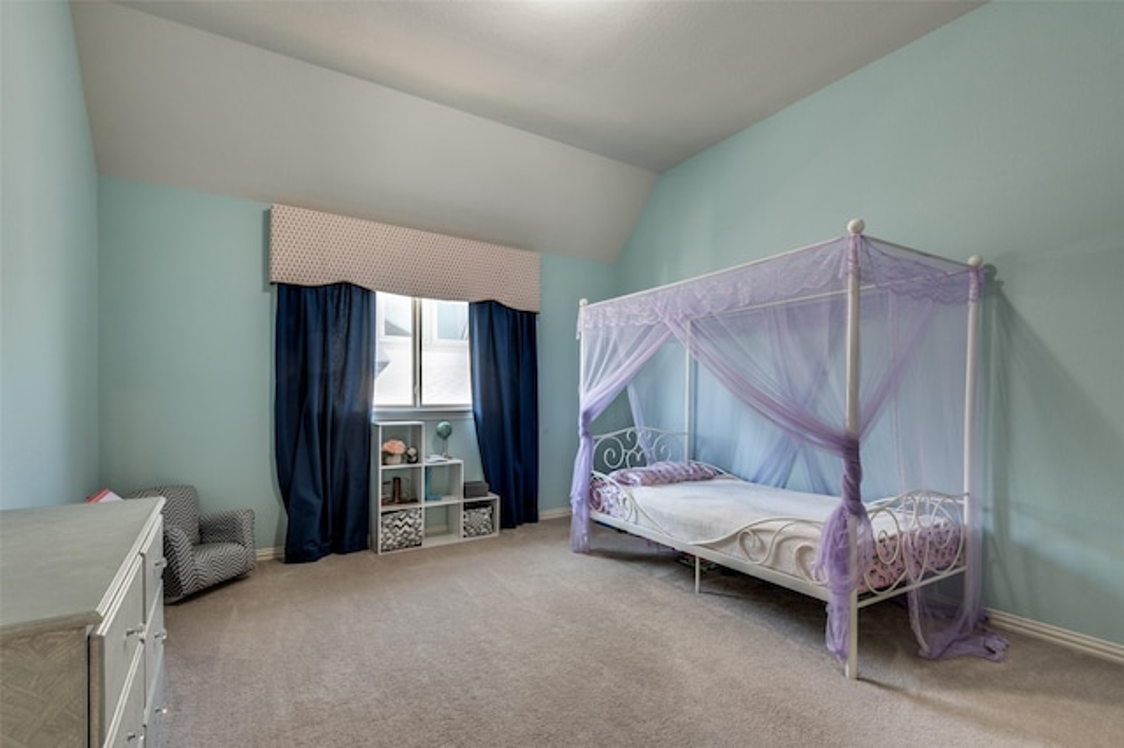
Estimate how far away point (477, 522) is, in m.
4.75
